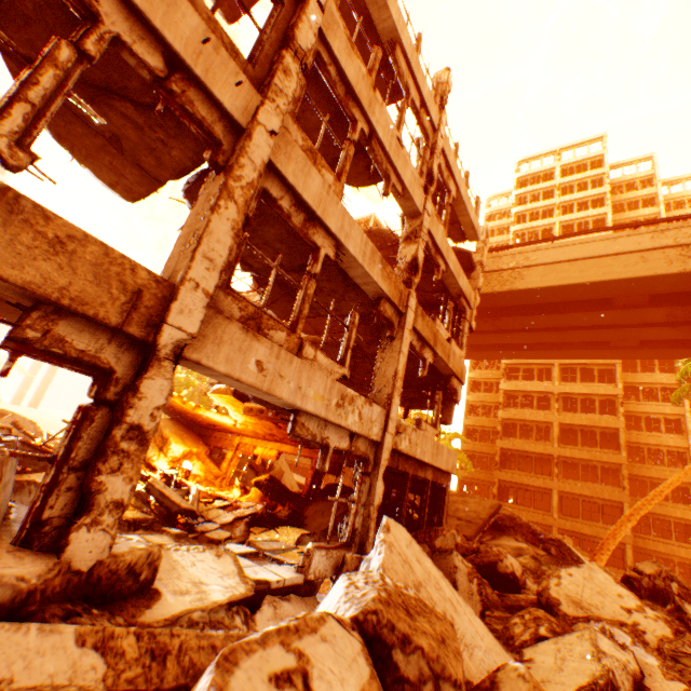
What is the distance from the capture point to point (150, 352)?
3.44 metres

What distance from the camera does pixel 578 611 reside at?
5.93m

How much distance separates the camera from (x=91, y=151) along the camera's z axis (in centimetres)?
582

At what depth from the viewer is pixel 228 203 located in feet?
13.6

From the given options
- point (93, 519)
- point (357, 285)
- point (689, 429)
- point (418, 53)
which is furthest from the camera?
point (689, 429)

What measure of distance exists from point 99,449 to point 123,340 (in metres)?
1.01

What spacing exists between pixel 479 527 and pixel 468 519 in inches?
17.9

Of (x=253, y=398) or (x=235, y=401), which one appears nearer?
(x=253, y=398)

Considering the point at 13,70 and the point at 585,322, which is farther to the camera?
the point at 585,322

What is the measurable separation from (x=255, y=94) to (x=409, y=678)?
6595 millimetres

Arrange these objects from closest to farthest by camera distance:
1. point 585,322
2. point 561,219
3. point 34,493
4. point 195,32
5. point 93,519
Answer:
point 93,519
point 195,32
point 34,493
point 585,322
point 561,219

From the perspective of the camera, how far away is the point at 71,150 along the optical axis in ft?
19.3

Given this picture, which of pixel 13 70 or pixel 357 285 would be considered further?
pixel 357 285

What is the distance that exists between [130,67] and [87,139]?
6.30ft

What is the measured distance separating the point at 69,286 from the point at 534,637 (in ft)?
24.5

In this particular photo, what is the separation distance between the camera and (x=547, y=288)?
21.1 metres

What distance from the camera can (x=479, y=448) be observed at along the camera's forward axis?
4006 cm

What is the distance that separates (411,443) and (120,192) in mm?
8157

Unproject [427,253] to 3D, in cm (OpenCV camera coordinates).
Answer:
(238, -270, 1010)

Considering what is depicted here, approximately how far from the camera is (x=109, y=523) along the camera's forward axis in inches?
121

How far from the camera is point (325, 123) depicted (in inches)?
243

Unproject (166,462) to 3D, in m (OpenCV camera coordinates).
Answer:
(-7.56, 4.96, 14.62)

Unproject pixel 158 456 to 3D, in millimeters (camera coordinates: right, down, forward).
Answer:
(-7968, 4707, 14695)
